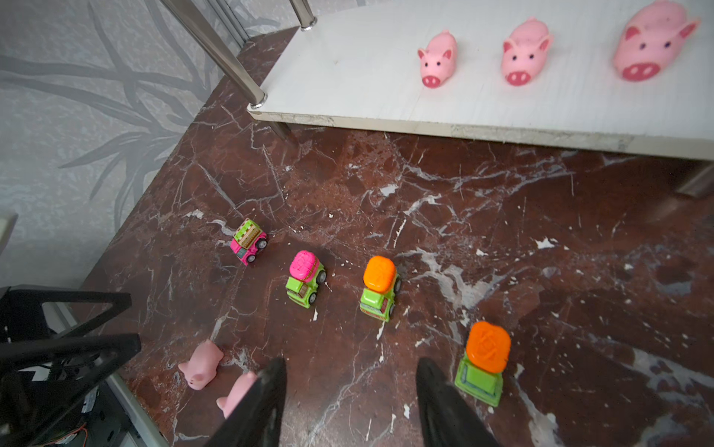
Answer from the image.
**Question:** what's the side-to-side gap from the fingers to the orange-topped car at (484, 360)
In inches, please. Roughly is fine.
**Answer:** 4 in to the right.

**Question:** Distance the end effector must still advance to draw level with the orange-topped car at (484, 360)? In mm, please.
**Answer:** Around 52 mm.

